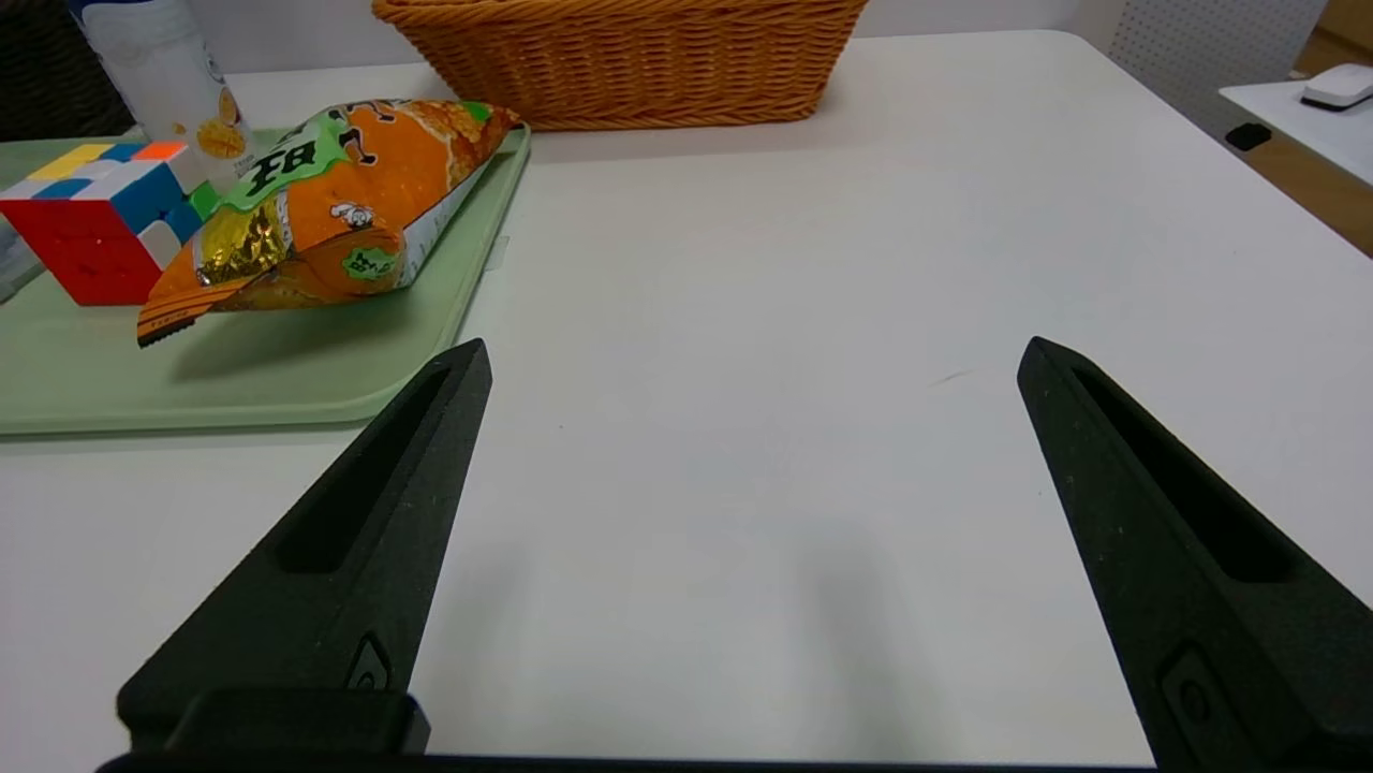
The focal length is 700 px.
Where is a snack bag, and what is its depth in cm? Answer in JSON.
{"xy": [323, 210], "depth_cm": 26.6}
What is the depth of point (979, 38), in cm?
54.4
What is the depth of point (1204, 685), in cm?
7.7
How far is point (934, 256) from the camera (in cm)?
31.5
